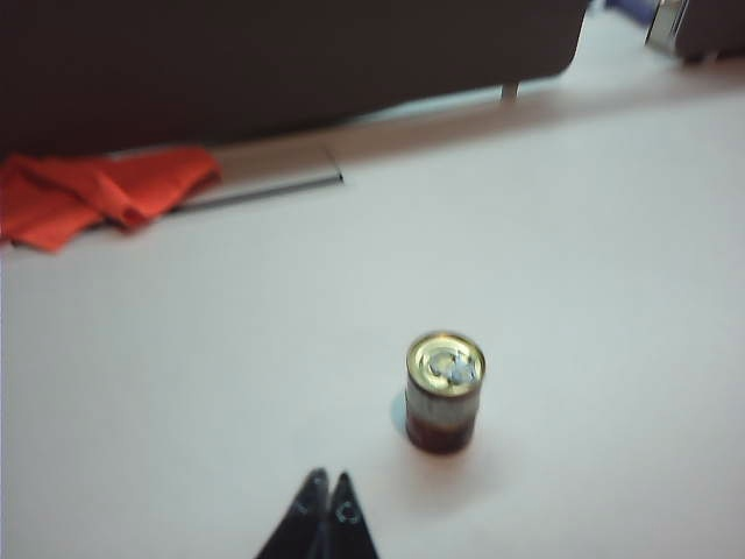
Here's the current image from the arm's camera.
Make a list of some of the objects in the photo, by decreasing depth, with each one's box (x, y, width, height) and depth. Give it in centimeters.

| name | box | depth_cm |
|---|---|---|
| red cloth | [0, 148, 220, 104] | 60.0 |
| small metal can | [406, 332, 79, 121] | 35.0 |

